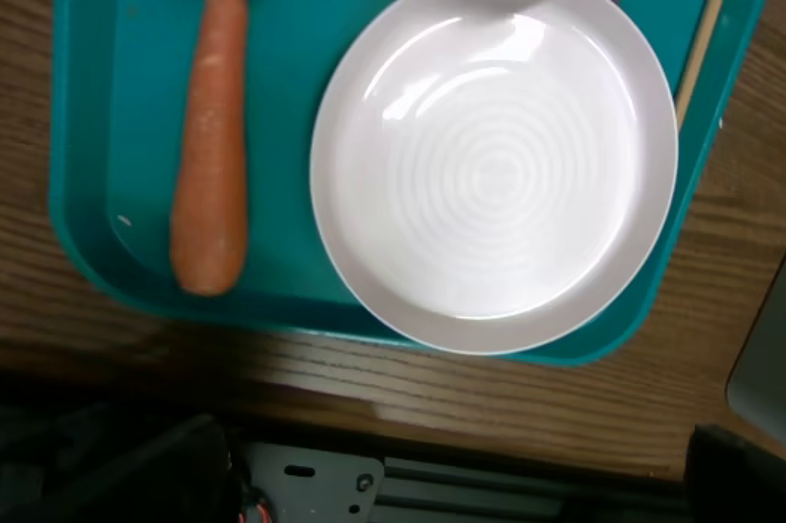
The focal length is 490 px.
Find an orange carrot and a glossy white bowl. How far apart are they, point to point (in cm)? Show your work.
Orange carrot: pixel (208, 215), depth: about 20.3 cm
Glossy white bowl: pixel (493, 159), depth: about 25.0 cm
Gap in the image plane: about 12.8 cm
Depth gap = 25.0 - 20.3 = 4.7 cm
Total distance = sqrt(gap in the image plane^2 + depth gap^2) = sqrt(12.8^2 + 4.7^2) = 13.6 cm
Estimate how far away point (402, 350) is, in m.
0.278
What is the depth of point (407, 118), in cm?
23.2
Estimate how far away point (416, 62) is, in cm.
22.3
